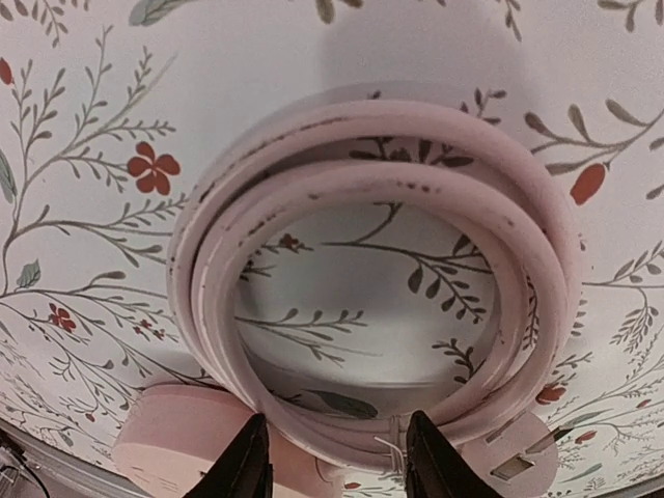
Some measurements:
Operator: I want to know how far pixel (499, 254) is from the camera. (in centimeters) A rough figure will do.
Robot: around 7cm
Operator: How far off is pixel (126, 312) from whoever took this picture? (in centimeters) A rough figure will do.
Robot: around 10cm
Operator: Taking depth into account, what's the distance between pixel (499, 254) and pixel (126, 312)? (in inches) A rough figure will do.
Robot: around 4in
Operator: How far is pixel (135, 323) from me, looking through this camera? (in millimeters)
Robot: around 104mm
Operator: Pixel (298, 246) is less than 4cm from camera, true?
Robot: no
